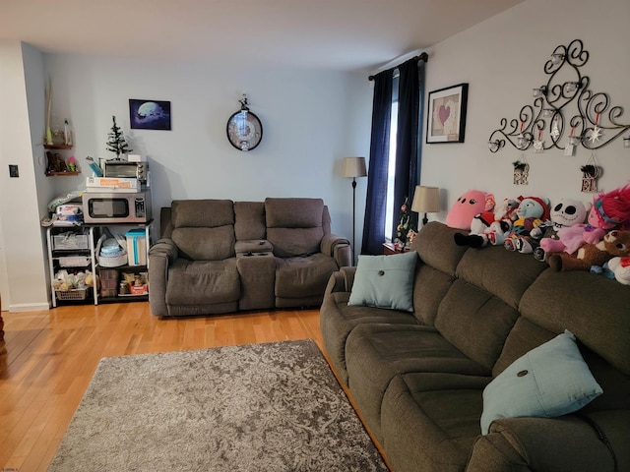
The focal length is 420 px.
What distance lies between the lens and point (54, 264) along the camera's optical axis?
404 cm

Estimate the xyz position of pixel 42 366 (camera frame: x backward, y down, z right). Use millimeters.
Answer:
(-2896, 898, -1874)

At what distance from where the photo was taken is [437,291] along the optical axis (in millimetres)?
2668

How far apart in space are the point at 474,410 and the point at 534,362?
321 millimetres

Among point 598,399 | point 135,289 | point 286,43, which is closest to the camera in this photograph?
point 598,399

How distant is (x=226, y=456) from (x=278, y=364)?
0.93 m

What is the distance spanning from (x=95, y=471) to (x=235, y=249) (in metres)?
2.38

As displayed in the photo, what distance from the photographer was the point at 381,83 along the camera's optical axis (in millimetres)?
4332

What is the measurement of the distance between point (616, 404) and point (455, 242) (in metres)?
1.33

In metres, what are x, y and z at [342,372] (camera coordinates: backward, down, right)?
(-2.58, 0.84, 0.17)

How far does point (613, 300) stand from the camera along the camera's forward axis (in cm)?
164

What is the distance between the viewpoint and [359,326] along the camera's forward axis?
2.49 meters

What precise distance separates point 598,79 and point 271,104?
10.7ft

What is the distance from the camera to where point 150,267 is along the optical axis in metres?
3.65

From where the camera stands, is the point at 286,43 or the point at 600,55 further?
the point at 286,43

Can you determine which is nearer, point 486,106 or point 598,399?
point 598,399

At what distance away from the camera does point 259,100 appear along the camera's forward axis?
4633 millimetres

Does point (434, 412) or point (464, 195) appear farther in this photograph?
point (464, 195)

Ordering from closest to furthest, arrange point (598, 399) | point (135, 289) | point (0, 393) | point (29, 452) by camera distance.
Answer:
point (598, 399) < point (29, 452) < point (0, 393) < point (135, 289)

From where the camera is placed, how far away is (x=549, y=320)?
1.85m

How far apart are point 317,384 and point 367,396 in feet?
2.22

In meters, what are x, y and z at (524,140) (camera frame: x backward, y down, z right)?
(-2.62, -0.60, 1.30)

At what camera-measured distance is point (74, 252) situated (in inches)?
160
